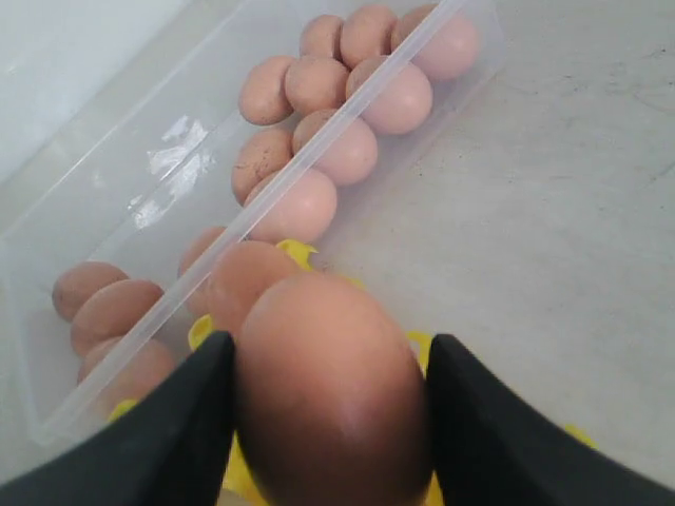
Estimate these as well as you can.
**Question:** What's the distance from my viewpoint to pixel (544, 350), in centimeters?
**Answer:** 19.3 centimeters

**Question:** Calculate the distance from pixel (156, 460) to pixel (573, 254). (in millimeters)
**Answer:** 186 millimeters

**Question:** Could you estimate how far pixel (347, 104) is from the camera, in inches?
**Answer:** 10.2 inches

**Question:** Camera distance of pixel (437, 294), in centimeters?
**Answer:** 23.6 centimeters

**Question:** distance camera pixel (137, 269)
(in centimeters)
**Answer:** 41.1 centimeters

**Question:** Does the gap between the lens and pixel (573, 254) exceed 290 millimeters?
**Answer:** no

